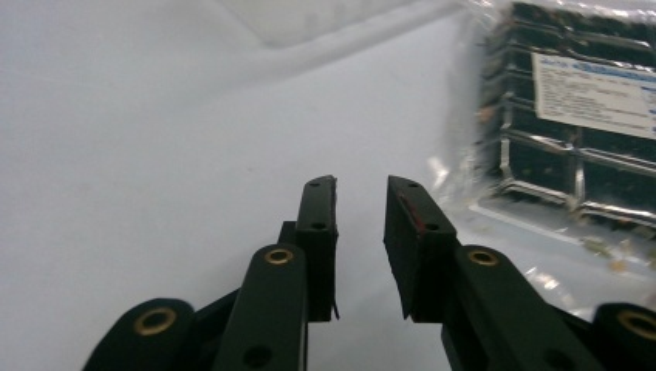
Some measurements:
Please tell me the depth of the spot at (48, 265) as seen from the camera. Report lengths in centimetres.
About 13.8 cm.

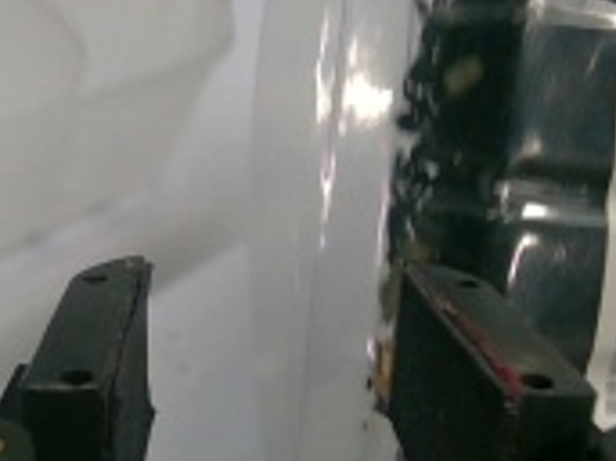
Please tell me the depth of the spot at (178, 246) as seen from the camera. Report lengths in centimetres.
About 22.1 cm.

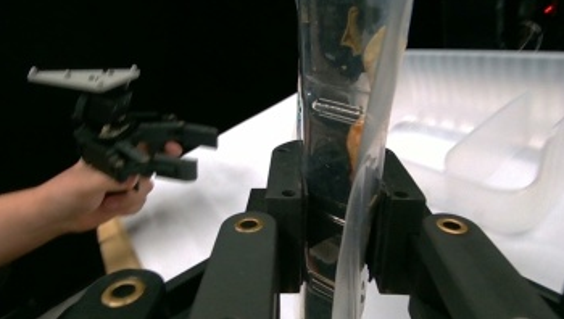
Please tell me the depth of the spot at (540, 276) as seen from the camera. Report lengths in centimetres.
About 22.5 cm.

